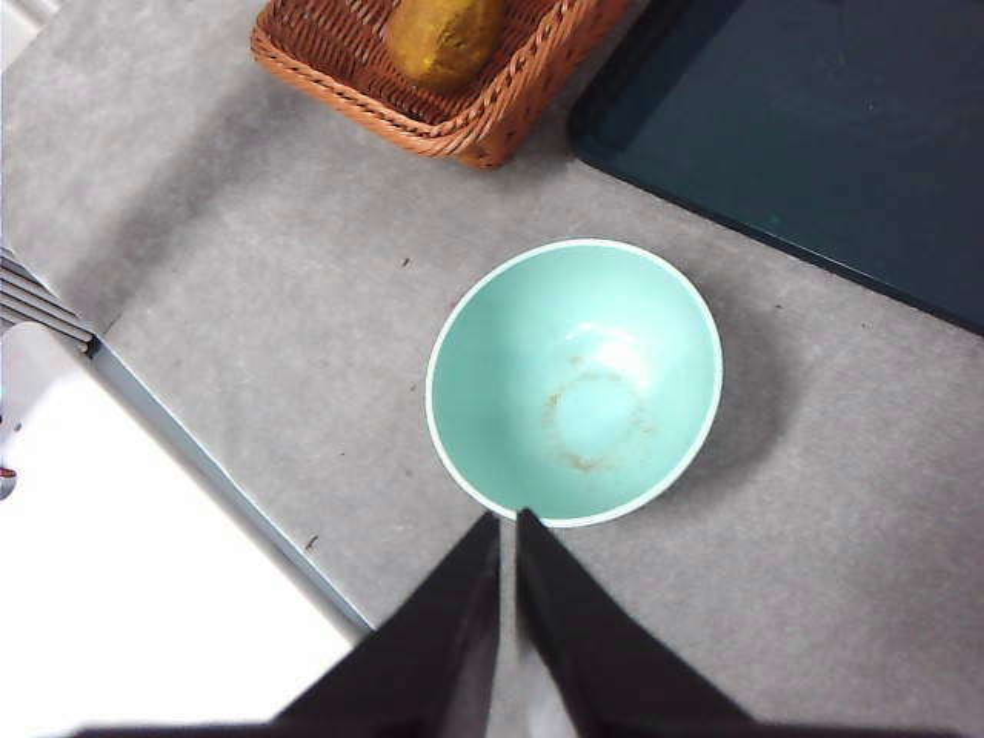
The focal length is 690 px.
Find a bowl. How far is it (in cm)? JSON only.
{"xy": [572, 382], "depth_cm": 32.8}
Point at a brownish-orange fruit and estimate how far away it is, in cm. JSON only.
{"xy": [443, 37], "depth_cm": 37.9}
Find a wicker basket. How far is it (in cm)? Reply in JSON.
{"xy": [463, 117], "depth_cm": 32.9}
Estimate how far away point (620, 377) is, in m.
0.322
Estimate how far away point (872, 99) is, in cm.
32.4
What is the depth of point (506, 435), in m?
0.316
